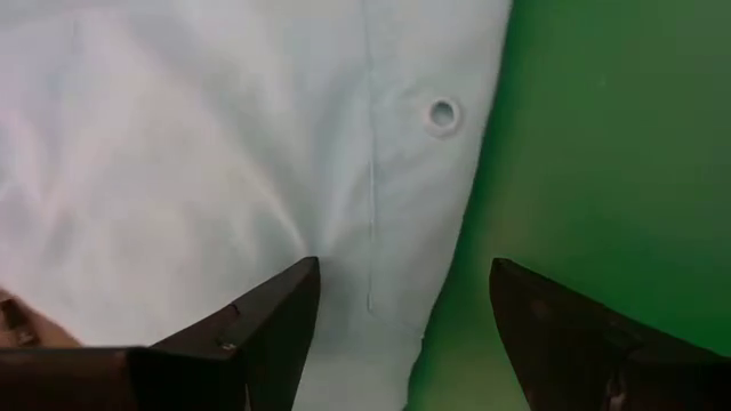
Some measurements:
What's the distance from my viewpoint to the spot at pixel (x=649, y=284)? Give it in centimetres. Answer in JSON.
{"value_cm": 9.6}
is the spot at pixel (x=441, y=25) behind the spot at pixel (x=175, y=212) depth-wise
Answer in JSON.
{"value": false}
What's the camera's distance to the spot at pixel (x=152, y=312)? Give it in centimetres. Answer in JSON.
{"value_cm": 14.5}
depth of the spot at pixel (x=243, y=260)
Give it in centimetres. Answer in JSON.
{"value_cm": 12.8}
